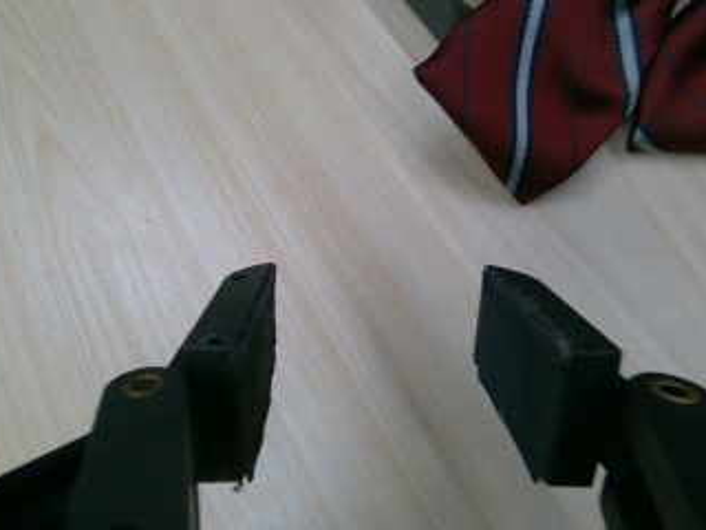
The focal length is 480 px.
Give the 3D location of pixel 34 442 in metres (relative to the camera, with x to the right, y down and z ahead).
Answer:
(-0.117, 0.065, 0.169)

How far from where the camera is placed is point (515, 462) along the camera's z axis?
157 mm

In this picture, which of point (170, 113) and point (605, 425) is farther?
point (170, 113)

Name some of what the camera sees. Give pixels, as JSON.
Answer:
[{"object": "striped tie", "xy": [570, 76]}]

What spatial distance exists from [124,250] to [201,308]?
0.040 metres

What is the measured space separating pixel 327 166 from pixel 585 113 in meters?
0.091

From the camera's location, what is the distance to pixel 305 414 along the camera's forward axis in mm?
165

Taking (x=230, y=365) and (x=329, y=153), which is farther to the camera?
(x=329, y=153)

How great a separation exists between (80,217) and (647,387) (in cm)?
19.6

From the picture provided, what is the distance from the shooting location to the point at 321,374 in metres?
0.167

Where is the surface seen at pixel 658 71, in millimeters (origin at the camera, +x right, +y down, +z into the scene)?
(102, -64, 164)

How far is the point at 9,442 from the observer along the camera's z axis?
0.556ft

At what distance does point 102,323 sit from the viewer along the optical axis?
0.177 metres

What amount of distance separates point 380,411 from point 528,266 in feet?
0.238

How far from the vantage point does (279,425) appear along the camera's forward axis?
0.540 feet

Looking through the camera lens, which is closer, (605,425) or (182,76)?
(605,425)

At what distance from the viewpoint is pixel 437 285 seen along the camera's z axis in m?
0.172

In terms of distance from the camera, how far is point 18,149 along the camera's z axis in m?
0.197
